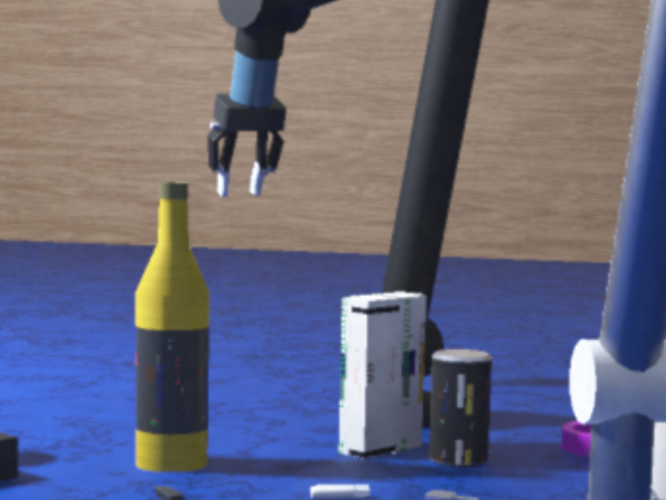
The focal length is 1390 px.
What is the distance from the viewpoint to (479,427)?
1.50 meters

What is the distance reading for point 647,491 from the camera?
1151mm

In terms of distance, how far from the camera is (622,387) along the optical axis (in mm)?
1125

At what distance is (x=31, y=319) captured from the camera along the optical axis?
2686 millimetres

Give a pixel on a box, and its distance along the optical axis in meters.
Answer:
[381, 373], 1.546 meters

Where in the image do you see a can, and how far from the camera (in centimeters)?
[460, 408], 149.1 centimeters

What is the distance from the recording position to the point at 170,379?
1.45 metres

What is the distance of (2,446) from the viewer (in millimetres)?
1414

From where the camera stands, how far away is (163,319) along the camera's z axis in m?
1.45
